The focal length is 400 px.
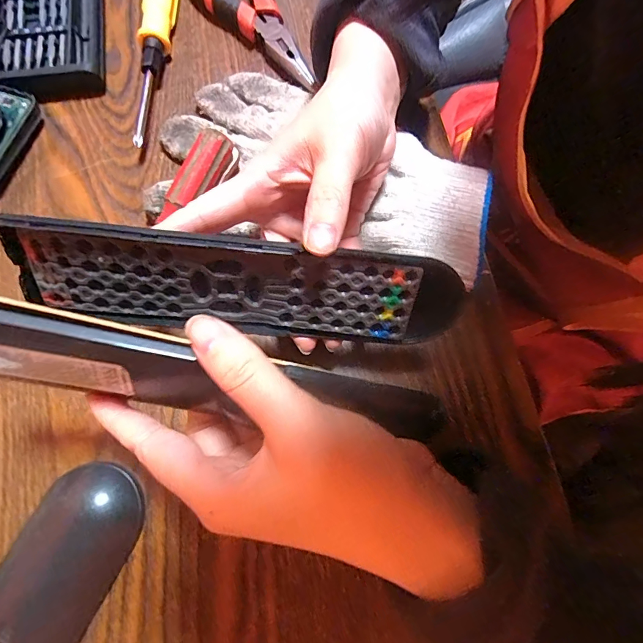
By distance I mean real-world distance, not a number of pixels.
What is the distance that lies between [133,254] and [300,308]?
7.5 centimetres

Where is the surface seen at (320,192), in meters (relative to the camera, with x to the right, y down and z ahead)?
(0.000, -0.055, 0.166)

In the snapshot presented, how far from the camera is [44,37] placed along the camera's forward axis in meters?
0.253

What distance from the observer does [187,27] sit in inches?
11.01

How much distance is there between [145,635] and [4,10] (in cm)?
37.6

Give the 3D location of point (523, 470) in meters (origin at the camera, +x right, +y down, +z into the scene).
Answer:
(0.103, 0.076, 0.207)

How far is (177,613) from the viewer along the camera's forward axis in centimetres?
18.9

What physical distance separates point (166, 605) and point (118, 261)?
15.8 centimetres

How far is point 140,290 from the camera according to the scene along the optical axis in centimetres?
17.9

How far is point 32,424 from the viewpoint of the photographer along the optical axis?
0.677 feet

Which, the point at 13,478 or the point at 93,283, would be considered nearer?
the point at 93,283

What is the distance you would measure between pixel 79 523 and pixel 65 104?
0.252m

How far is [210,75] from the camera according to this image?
0.889ft

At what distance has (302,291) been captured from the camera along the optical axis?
18.2 centimetres

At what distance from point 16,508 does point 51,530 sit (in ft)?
0.067

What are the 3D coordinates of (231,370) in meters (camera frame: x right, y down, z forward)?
(-0.029, 0.016, 0.132)

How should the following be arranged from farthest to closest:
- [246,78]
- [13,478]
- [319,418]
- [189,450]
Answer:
[246,78] > [13,478] > [189,450] > [319,418]

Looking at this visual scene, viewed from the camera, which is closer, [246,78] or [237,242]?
[237,242]

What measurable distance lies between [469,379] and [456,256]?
0.069 meters

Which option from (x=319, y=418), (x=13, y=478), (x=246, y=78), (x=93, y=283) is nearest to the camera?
(x=319, y=418)

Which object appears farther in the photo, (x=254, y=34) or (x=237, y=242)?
(x=254, y=34)

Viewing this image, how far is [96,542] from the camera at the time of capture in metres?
0.194

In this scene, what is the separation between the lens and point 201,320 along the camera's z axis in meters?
0.139
